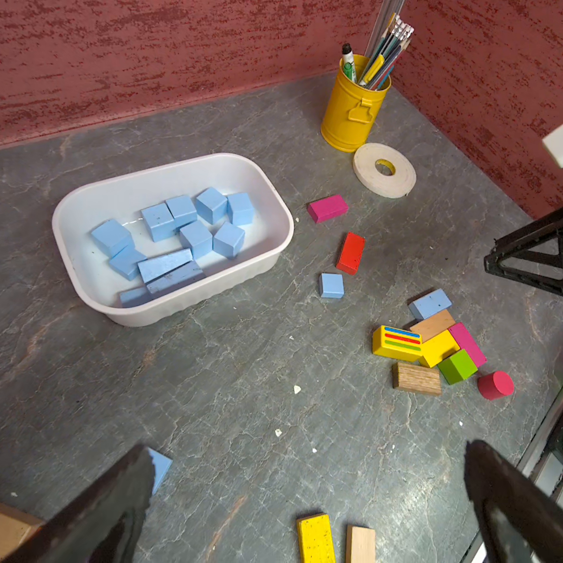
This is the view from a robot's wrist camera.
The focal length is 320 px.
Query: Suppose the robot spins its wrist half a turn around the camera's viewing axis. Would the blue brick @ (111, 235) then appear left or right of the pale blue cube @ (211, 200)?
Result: right
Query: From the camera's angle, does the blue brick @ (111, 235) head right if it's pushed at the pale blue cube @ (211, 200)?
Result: yes
